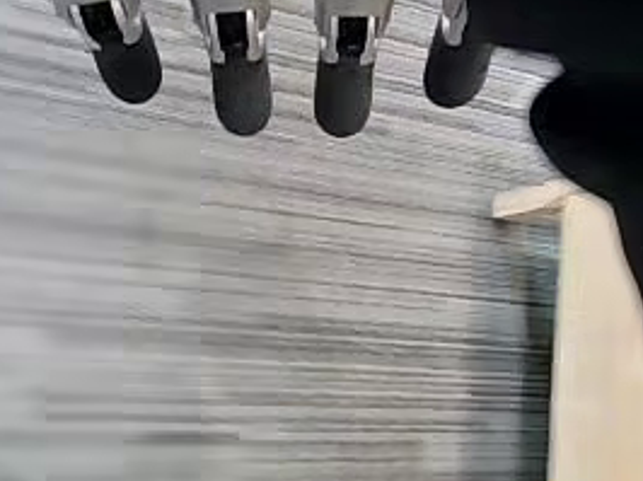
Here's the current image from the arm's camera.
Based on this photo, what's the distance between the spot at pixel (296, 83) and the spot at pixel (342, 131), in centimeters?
approx 43.3 cm
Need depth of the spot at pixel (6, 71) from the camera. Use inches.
Roughly 20.4 in from the viewpoint.
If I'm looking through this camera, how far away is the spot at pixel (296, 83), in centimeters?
Roughly 62.3 cm.
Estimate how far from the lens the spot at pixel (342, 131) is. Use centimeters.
About 20.3 cm.
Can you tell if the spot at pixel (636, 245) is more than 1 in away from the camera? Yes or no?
Yes.
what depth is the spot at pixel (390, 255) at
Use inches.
The spot at pixel (390, 255) sits about 26.2 in away.
